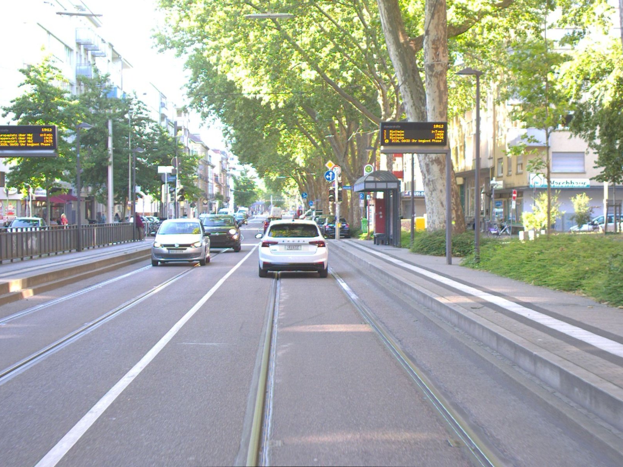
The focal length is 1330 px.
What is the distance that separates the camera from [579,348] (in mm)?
11989

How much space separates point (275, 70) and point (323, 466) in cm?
6266

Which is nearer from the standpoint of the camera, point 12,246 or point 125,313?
point 125,313

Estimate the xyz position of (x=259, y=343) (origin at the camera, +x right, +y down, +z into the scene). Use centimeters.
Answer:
(-63, 131, 1607)

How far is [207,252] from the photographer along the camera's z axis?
135ft

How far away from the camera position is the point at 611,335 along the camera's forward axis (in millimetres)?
13373

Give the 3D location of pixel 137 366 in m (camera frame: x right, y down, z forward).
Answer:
(-1.76, 1.33, 13.48)

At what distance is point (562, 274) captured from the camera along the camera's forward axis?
2264 centimetres

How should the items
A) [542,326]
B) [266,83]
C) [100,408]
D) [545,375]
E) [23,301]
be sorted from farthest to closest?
[266,83] → [23,301] → [542,326] → [545,375] → [100,408]

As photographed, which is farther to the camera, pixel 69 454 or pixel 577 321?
pixel 577 321

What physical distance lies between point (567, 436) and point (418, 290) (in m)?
13.7

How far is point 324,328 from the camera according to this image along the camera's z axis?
59.8ft

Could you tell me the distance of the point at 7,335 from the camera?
17.2 meters

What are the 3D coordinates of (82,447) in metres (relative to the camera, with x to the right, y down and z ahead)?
(-1.50, 1.40, 8.74)

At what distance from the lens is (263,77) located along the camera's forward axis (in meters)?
70.9

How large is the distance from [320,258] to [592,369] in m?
21.6

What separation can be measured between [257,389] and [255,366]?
5.87 ft

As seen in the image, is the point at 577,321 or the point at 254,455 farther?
the point at 577,321

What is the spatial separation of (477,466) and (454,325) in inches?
334

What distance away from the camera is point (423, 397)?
11294 millimetres

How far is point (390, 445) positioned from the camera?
29.6 feet

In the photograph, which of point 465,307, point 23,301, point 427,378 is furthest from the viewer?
point 23,301

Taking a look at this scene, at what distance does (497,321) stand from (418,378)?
2.73m
